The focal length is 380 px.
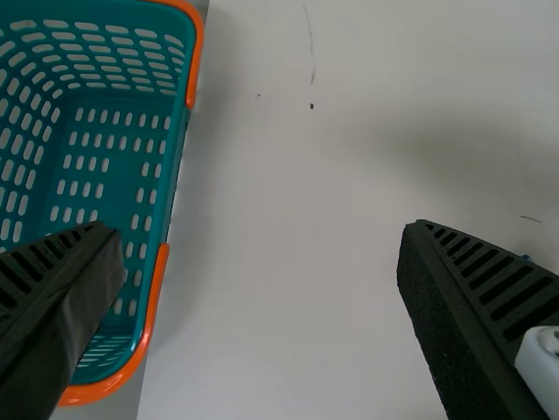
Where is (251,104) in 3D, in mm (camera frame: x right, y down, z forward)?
(-29, -113, 409)

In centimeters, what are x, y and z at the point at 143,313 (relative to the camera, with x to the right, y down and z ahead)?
(-10.5, 8.0, 30.1)

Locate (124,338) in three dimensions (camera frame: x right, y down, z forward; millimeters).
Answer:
(-178, 148, 447)

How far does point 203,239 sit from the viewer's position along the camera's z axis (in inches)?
14.91

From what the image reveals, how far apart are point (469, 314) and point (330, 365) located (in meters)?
0.308

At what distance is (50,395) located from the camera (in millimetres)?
81

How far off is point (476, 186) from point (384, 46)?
0.613 ft

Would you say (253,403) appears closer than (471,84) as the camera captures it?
Yes

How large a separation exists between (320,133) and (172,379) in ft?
0.913

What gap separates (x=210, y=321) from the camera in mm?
363

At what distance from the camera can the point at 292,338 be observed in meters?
0.362

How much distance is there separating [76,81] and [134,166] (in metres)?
0.138

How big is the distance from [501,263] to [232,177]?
0.326 m

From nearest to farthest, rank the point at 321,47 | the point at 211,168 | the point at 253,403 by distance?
1. the point at 253,403
2. the point at 211,168
3. the point at 321,47

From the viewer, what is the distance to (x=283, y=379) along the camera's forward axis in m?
0.355

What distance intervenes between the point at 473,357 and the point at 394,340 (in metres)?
0.320

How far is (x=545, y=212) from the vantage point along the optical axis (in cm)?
39.5

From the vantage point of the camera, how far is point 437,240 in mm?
97

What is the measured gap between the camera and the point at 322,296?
37.1cm

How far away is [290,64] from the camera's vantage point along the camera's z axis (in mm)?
421

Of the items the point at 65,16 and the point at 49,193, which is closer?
the point at 65,16

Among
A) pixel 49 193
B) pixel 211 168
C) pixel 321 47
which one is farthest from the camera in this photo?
pixel 49 193

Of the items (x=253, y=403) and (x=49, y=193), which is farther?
(x=49, y=193)
